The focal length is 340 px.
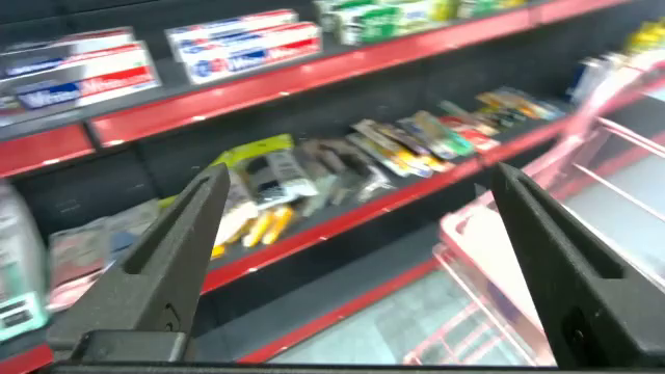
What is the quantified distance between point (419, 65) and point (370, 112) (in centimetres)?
20.1

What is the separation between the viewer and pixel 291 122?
96.1 centimetres

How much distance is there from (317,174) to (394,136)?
302 mm

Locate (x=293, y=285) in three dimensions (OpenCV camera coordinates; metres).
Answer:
(-0.119, 0.321, 1.136)

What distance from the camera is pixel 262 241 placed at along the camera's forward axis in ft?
2.715

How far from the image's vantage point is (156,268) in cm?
7.9

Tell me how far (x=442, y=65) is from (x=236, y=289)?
96.6 centimetres

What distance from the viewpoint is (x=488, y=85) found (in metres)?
1.210

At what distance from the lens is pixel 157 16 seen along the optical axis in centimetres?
71.2

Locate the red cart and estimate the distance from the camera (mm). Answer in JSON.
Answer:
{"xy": [497, 245], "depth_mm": 511}

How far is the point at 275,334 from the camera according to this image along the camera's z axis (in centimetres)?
105.6

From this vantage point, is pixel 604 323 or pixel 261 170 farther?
pixel 261 170

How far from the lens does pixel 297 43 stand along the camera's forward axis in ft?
1.845

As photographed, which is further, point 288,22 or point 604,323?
point 288,22

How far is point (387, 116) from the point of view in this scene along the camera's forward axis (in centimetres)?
111.0

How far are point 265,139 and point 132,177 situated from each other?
1.120ft

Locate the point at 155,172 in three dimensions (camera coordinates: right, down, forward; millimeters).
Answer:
(-442, -38, 873)

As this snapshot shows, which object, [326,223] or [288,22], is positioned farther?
[326,223]
